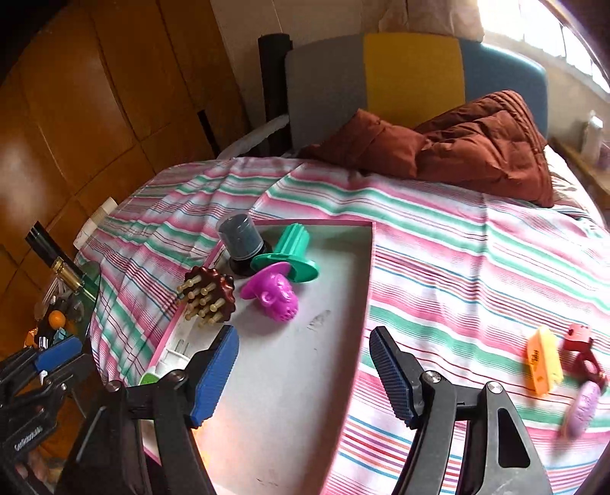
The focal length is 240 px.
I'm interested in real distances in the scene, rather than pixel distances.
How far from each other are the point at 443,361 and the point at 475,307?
70 millimetres

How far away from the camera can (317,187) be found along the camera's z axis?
376 mm

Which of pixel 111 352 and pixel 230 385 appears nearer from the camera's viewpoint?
pixel 230 385

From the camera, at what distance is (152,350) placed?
0.230 metres

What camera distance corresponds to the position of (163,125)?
33.05 inches

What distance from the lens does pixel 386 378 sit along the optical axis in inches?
3.45

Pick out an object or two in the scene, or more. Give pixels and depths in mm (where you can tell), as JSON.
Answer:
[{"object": "orange-yellow block", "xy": [543, 360]}, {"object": "brown quilt", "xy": [477, 145], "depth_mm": 278}, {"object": "brown peg brush", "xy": [208, 295], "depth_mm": 211}, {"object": "purple toy", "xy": [276, 295], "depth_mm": 206}]

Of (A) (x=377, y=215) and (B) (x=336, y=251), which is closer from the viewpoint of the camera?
(B) (x=336, y=251)

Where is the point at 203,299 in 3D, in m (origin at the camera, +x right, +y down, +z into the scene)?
(-0.094, 0.031, 0.205)

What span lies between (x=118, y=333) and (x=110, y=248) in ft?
1.091

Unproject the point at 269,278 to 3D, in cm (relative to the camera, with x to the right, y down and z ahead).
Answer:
(-3.1, 1.1, 21.1)

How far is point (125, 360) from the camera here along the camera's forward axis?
8.66 inches

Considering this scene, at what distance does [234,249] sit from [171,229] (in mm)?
252

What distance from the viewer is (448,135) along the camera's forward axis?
358 millimetres

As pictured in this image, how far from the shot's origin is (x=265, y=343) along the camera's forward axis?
212 mm

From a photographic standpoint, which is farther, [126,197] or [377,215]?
[126,197]

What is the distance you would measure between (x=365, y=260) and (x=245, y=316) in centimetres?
14.1

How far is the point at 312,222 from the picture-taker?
0.903 feet
